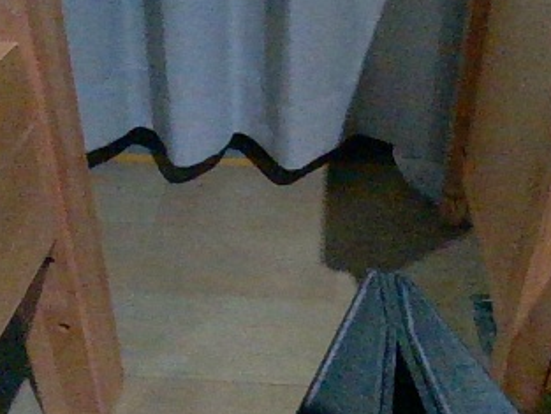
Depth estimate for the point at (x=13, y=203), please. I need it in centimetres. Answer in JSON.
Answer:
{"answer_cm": 47.1}
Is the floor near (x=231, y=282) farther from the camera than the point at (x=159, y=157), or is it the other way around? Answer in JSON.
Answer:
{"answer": "point at (x=159, y=157)"}
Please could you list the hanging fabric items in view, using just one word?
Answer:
Curtain
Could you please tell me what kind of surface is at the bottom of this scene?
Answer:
It is a pale, light-brown floor that looks like wood.
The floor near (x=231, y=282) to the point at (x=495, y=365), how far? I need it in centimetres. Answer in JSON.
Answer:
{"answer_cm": 34.7}
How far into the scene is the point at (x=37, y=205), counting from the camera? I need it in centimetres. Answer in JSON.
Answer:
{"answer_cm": 50.7}
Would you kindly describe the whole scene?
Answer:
A pale curtain with a dark, wavy bottom edge hangs just above a light-brown floor. Wooden posts and panels stand on the left and right, and a dark shadow falls on the floor toward the right. A grey-blue, wedge-shaped object, probably the gripper, points up from the bottom of the view.
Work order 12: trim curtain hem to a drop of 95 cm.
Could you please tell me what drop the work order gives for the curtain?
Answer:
A drop of 95 cm.
